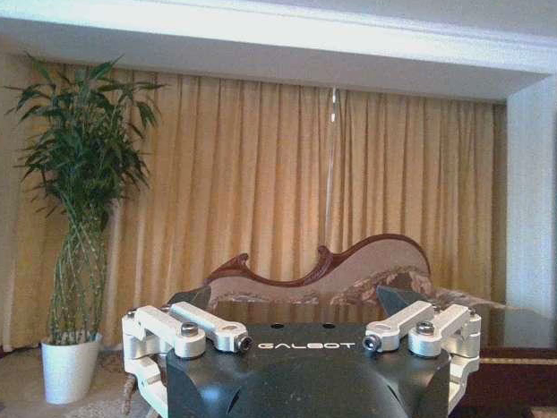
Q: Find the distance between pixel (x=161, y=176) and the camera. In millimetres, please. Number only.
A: 2902
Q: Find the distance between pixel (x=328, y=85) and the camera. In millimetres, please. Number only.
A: 3024
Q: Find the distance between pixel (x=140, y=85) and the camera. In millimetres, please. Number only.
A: 2347
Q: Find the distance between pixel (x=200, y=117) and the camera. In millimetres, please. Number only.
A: 2966
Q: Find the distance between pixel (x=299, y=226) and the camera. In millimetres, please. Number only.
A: 2999
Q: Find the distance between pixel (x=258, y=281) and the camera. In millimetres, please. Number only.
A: 2415
